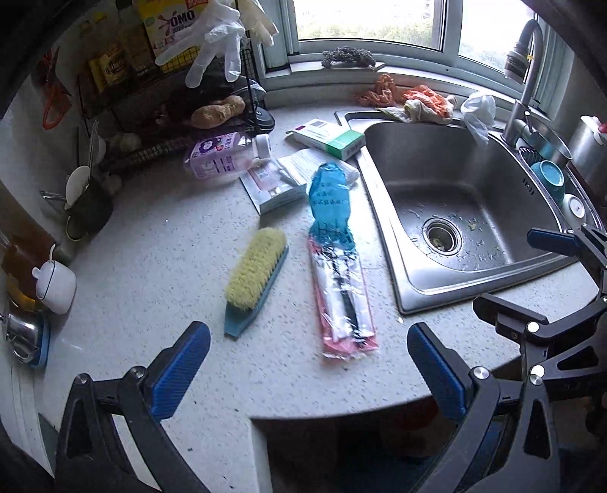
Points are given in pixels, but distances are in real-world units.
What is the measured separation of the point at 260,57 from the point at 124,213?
0.408m

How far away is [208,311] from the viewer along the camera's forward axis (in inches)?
8.82

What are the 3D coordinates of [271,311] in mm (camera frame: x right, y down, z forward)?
(-34, 57, 220)

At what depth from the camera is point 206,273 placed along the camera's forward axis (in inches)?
9.73

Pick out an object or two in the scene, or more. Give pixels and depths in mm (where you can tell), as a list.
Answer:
- pink bottle [222,156]: 290 mm
- flat white packet [271,187]: 302 mm
- yellow scrub brush [256,276]: 211 mm
- plastic bag [478,111]: 363 mm
- white pot [57,282]
- wire rack [170,113]

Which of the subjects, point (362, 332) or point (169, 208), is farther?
point (169, 208)

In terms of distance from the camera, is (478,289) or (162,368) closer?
(162,368)

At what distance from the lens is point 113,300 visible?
23.7cm

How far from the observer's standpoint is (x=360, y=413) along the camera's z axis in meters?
0.165

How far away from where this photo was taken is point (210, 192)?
315mm

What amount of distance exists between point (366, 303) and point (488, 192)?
1.727 feet

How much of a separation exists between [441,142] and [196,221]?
521 millimetres

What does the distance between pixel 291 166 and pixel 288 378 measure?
0.262 metres

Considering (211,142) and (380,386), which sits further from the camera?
(211,142)

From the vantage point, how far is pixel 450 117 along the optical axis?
36.4 cm

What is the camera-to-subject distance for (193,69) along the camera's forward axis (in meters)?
0.213

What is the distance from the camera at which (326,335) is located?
0.194 m

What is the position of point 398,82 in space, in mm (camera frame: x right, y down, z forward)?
(212, -393, 396)
